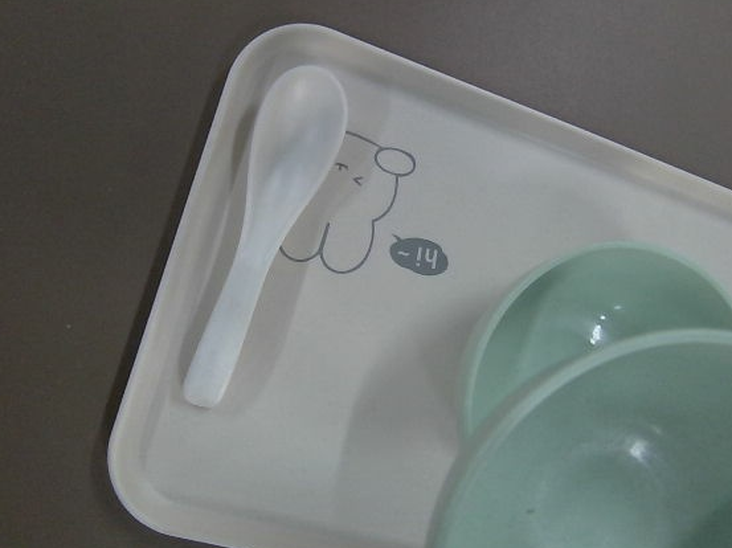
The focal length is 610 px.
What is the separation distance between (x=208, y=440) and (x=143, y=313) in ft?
0.198

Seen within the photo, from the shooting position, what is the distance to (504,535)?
0.611 ft

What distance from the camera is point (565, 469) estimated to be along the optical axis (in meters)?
0.193

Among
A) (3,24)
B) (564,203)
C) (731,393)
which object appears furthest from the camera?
(564,203)

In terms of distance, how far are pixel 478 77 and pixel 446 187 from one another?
0.182ft

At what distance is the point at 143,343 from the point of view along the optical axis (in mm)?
249

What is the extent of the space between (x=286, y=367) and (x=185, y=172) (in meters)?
0.094

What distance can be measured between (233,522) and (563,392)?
6.24 inches

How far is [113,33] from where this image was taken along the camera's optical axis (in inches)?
10.13

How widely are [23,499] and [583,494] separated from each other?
0.710ft

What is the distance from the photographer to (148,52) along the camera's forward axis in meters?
0.260

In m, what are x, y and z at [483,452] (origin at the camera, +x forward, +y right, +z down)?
(0.172, 0.033, 0.050)

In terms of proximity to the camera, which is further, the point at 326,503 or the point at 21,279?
the point at 326,503

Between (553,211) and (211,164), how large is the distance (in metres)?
0.161

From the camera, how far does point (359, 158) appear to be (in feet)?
0.906

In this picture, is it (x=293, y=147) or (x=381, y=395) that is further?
(x=381, y=395)

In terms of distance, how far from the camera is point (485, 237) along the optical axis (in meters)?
0.289

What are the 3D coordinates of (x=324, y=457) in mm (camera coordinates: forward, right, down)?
(274, -18, 82)

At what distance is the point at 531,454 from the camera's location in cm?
18.9

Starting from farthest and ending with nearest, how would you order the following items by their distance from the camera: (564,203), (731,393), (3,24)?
(564,203), (3,24), (731,393)

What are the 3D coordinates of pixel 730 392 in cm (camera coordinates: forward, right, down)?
(18.0, 10.8, 3.5)

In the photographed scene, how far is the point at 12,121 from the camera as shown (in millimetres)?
250

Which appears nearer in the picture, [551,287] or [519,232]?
[551,287]
